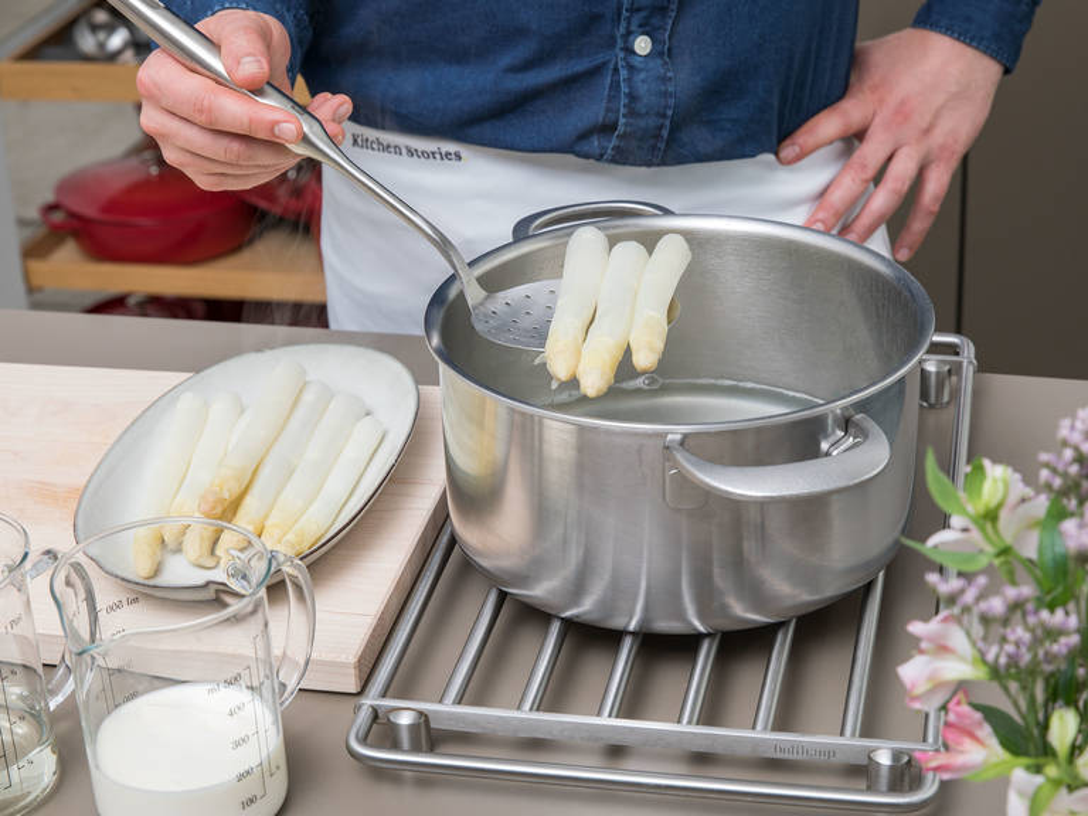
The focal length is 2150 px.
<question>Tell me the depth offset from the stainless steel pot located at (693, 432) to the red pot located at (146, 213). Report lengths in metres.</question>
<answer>About 1.16 m</answer>
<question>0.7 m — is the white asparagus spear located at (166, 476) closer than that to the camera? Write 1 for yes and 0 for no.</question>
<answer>0</answer>
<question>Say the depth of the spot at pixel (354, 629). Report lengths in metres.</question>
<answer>About 1.06 m</answer>
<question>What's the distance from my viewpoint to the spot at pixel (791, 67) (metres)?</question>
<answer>About 1.40 m</answer>
